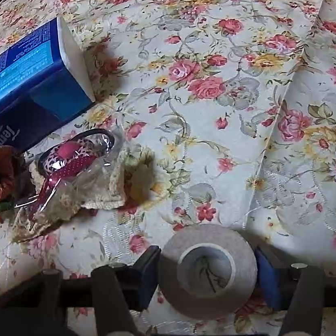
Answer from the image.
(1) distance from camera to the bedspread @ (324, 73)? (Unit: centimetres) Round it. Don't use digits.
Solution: twenty centimetres
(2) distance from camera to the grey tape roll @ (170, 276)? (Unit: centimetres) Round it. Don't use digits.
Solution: twelve centimetres
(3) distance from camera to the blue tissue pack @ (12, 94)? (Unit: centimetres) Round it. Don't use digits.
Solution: twenty-one centimetres
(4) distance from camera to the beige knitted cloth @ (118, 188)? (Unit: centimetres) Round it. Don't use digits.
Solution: eighteen centimetres
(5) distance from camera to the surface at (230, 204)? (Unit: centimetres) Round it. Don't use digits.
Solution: seventeen centimetres
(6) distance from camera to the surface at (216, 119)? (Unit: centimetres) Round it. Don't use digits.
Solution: twenty centimetres
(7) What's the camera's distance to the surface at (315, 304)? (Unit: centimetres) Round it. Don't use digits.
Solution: seven centimetres
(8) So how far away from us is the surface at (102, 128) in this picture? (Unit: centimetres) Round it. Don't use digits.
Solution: twenty-three centimetres
